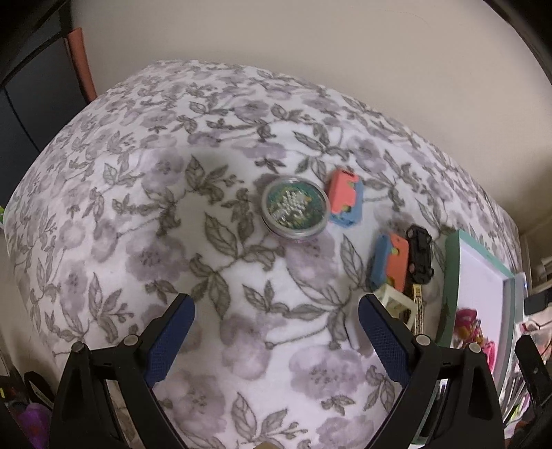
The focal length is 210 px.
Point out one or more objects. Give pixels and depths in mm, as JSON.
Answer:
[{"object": "black toy car", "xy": [419, 259], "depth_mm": 204}, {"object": "round metal tin", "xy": [294, 207], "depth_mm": 206}]

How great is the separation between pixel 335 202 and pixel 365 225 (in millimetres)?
51

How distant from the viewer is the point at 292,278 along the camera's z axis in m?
0.207

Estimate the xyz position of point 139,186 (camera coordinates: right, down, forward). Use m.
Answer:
(-0.179, -0.067, 0.233)

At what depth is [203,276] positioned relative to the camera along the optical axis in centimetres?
19.8

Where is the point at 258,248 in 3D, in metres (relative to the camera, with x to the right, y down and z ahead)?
(-0.017, 0.011, 0.216)

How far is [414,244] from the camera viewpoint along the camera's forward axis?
0.212m

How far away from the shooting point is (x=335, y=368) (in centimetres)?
17.2

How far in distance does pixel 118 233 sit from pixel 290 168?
232mm

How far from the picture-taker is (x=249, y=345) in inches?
6.92

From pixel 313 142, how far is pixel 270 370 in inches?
11.66

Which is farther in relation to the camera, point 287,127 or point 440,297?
point 287,127

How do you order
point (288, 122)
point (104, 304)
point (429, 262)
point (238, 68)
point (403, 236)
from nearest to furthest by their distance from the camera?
point (104, 304) → point (429, 262) → point (403, 236) → point (288, 122) → point (238, 68)

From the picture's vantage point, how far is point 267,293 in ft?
0.650

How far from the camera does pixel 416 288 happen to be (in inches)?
7.59

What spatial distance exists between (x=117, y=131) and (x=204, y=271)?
0.336m

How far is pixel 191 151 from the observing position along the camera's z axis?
26.1cm

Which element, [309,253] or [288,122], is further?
[288,122]
